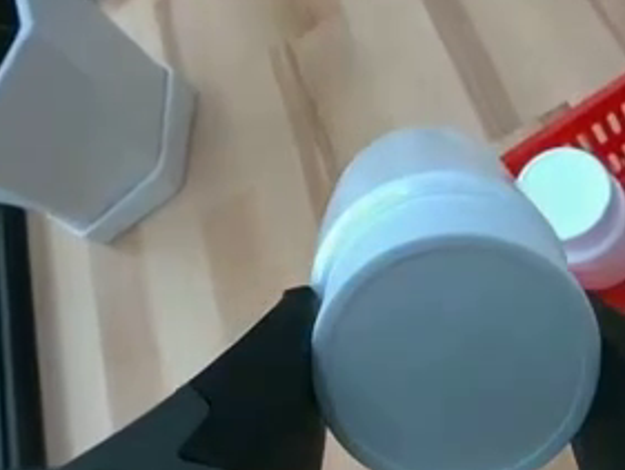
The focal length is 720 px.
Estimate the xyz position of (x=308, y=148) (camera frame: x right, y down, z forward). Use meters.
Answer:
(-0.002, -0.050, 0.414)

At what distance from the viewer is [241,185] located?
1.416ft

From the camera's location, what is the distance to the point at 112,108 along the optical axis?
1.331 ft

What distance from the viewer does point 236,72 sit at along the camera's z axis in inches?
17.99

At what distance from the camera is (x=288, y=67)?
436 mm

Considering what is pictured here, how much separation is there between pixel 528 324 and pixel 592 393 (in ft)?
0.043

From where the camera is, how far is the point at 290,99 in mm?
429

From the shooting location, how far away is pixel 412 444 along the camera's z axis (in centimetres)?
9.0

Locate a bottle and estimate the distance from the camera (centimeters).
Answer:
[454, 308], 8.4 centimeters

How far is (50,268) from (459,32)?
0.311 metres

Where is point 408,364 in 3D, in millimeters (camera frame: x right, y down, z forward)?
(12, 15, 87)

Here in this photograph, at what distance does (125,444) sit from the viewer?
65 mm

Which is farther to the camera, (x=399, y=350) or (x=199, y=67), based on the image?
(x=199, y=67)

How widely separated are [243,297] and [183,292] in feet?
0.145

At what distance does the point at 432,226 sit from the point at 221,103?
388 millimetres

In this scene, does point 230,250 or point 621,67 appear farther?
point 230,250

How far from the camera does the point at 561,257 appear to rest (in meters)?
0.087
